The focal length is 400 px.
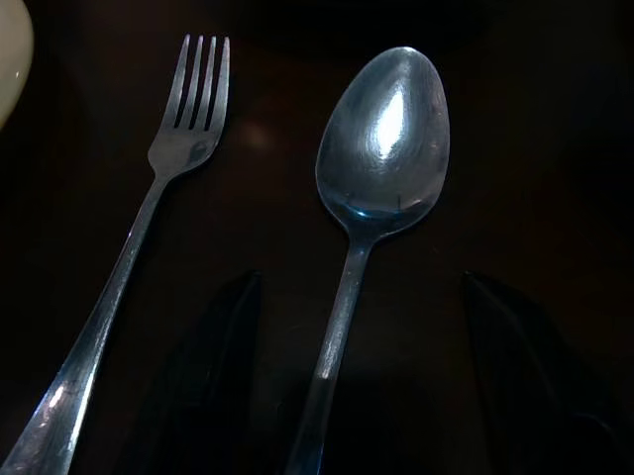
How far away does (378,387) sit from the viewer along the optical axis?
98 millimetres

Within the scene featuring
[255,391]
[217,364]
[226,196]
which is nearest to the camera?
[217,364]

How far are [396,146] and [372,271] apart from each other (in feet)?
0.12

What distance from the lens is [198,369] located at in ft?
0.23

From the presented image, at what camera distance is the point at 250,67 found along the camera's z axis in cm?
14.5

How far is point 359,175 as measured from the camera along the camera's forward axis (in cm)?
11.3

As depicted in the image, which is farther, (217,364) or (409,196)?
(409,196)

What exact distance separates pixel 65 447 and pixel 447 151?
0.387 feet

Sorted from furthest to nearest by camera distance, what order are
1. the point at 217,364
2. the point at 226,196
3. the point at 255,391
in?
the point at 226,196, the point at 255,391, the point at 217,364

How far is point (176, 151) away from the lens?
12.6 centimetres

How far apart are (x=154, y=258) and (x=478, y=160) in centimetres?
10.5

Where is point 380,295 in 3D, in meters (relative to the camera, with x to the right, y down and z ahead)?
(0.017, 0.016, 0.107)

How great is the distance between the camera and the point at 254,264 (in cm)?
11.6

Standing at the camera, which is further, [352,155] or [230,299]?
[352,155]

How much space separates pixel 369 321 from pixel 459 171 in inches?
2.41

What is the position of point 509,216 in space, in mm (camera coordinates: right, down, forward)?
(59, -6, 125)

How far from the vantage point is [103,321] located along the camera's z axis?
0.10 meters

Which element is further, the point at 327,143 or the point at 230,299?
the point at 327,143

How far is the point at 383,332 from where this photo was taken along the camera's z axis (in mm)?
103

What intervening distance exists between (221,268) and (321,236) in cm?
3.0

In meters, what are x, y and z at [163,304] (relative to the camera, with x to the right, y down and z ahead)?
(-0.040, 0.018, 0.107)

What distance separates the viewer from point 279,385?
0.10 m

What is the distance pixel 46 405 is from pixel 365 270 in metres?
0.08
